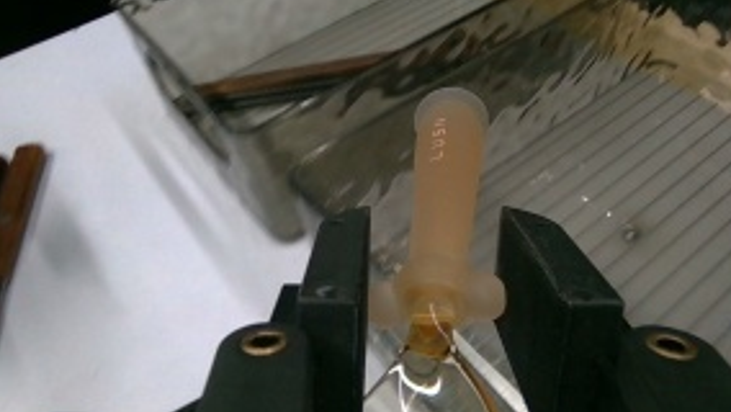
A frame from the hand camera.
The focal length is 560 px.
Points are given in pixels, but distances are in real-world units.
The Euclidean distance from point [603, 191] to point [284, 377] measures 10.0 inches.
Point [21, 137] lies at roughly 14.2 inches from the camera.
Point [78, 81] lies at roughly 15.6 inches from the camera.
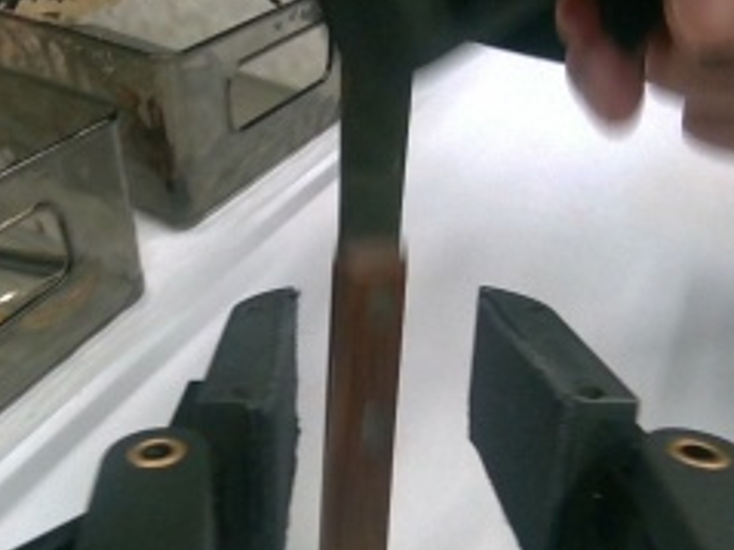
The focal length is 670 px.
The Euclidean distance from point [376, 545] to point [465, 327] measures 5.2 inches.
Point [465, 327] lies at roughly 10.2 inches from the camera.
Point [416, 397] lies at roughly 9.1 inches from the camera.
